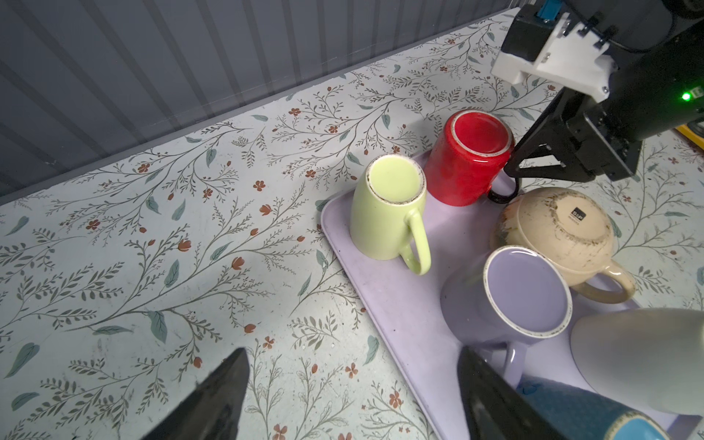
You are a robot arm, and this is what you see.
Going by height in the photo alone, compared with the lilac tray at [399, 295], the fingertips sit lower.
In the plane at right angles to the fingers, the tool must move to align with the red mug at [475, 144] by 6 inches right and 1 inch up.
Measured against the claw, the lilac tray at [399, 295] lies right.
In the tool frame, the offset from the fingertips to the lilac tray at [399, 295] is 2 inches right, 5 inches down and 6 inches forward.
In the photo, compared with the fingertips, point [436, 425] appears lower.
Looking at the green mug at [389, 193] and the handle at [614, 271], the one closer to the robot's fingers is the green mug.
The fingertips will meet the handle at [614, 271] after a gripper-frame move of 10 inches right, 2 inches down and 5 inches forward.
